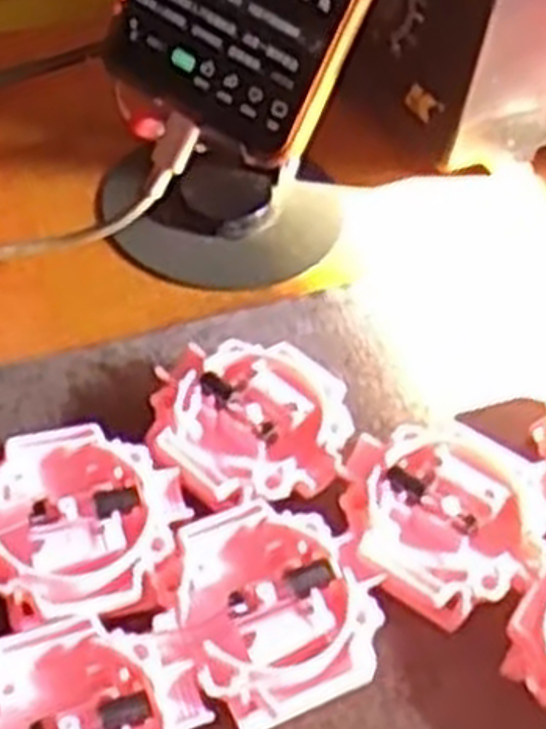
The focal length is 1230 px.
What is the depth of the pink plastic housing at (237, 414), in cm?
33.8
